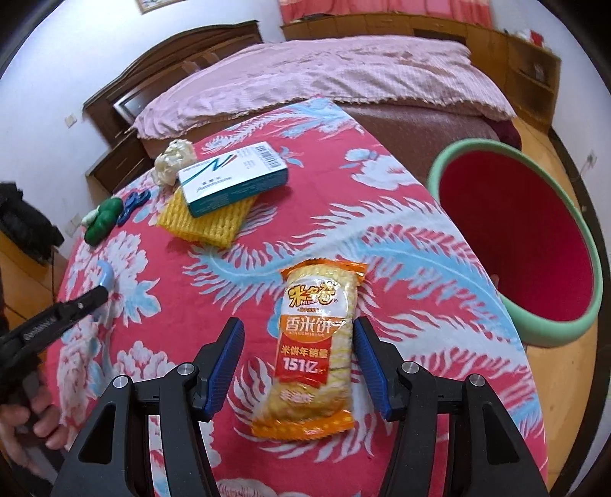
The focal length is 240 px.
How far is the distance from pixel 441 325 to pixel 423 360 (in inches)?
0.88

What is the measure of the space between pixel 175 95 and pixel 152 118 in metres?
0.239

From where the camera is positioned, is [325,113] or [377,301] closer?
[377,301]

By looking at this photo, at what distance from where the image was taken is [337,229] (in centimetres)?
16.5

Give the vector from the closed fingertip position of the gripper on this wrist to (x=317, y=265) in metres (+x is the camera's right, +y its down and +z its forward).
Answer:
(0.008, -0.034, 0.005)

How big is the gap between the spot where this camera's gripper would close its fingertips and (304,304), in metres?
0.018

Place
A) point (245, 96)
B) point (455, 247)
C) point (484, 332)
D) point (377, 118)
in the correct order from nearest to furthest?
point (484, 332) < point (455, 247) < point (377, 118) < point (245, 96)

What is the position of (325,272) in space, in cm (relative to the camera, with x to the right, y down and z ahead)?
(1.4, 0.6, 12.9)

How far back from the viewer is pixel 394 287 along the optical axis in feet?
0.430

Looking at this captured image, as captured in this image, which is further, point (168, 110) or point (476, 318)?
point (168, 110)

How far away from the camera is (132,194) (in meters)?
0.305

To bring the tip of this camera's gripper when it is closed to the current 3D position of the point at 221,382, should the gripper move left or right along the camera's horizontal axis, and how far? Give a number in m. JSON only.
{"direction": "left", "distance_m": 0.032}

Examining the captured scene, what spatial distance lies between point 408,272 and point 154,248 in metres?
0.236

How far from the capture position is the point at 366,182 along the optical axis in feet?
0.603

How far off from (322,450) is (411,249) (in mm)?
130

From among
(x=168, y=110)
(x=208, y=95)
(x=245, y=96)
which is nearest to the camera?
(x=245, y=96)

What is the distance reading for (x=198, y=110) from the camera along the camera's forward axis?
2.697 feet

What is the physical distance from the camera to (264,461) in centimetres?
9.4

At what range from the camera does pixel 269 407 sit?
4.02 inches

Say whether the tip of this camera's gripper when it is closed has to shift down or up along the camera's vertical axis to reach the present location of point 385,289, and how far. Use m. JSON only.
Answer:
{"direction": "up", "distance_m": 0.020}

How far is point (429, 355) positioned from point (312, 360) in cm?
6.3

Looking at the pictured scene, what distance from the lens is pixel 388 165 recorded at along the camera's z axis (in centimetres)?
19.0

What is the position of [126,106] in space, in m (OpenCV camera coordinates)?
(-1.306, -1.169, 1.117)

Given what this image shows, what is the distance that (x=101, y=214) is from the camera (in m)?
0.272

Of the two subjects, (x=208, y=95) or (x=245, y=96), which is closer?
(x=245, y=96)

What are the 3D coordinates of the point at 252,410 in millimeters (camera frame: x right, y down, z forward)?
(-27, 84, 113)

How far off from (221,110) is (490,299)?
3.184ft
